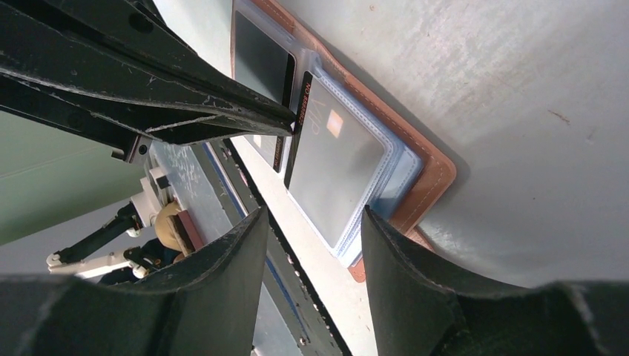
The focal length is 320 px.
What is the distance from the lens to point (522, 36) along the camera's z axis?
81mm

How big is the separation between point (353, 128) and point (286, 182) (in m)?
0.08

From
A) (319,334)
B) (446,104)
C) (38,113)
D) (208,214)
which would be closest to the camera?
(446,104)

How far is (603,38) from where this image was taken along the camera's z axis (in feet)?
0.23

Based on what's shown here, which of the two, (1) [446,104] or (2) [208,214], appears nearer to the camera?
(1) [446,104]

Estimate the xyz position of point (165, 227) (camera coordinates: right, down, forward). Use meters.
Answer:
(-0.396, 0.128, 0.832)

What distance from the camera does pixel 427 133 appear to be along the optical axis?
116 mm

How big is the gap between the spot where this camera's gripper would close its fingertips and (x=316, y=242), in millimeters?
86

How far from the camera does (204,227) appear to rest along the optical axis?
600mm

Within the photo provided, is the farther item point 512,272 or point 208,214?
point 208,214

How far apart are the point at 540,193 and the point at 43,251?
223.3 centimetres

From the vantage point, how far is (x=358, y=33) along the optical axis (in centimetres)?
12.3

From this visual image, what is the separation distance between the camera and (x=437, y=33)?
98mm

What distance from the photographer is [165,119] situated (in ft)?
0.55

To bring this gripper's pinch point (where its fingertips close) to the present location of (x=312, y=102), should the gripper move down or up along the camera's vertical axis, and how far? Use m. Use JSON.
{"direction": "up", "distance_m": 0.052}

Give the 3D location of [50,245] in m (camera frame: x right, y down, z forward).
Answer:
(-1.435, 0.364, 1.702)

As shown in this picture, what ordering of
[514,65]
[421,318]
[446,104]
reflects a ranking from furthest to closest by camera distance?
[446,104] > [514,65] > [421,318]

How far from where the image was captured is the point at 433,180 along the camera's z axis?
11.7 cm

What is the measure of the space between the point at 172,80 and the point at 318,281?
0.601 ft

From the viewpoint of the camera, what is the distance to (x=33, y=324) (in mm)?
30

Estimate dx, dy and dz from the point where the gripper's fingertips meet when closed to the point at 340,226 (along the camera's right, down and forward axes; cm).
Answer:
(1.4, 0.9, 2.0)

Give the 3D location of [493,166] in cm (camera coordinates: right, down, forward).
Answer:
(5.6, -0.4, 10.0)

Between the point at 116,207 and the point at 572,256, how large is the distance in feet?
7.24

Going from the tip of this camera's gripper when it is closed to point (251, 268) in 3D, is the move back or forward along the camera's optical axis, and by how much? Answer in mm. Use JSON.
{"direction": "back", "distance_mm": 45}

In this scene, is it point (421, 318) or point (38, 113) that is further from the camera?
point (38, 113)

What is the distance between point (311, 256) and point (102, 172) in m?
1.83
